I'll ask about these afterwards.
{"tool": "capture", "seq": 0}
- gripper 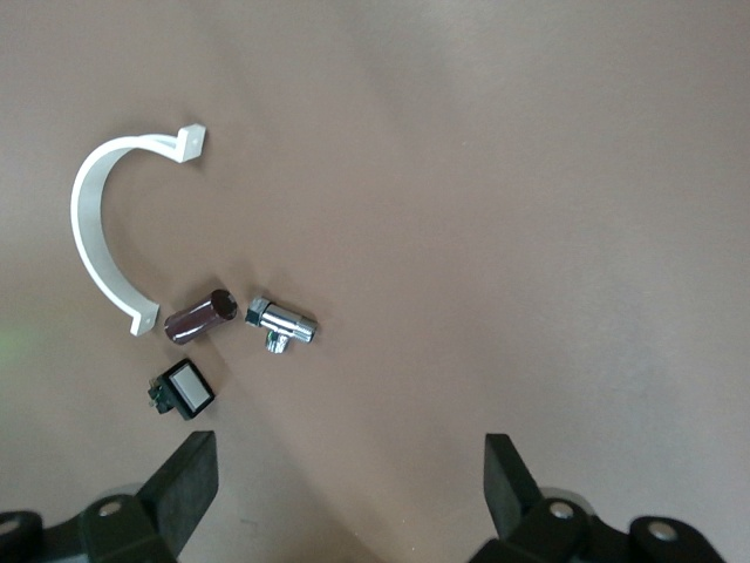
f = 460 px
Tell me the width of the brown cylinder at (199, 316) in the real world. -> 2.5 cm
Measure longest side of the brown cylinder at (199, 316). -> 6.6 cm
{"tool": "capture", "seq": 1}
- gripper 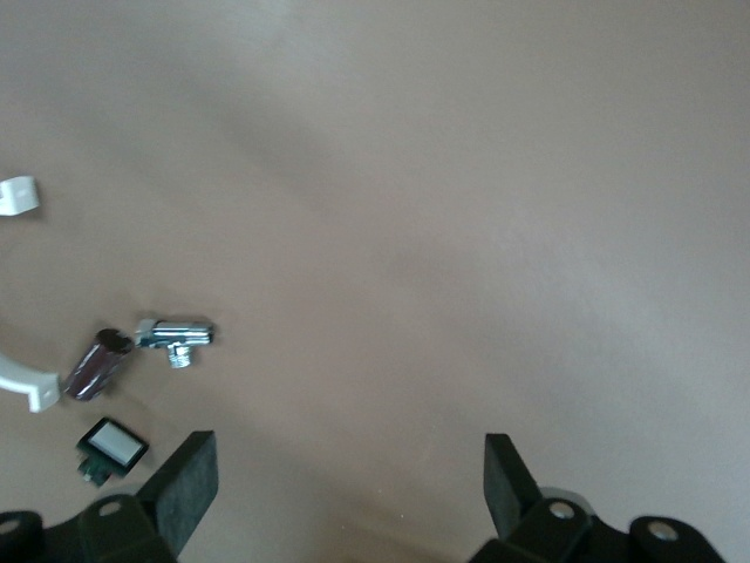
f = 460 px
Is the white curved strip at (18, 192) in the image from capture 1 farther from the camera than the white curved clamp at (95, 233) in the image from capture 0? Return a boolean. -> False
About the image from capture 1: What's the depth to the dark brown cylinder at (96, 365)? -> 37.3 cm
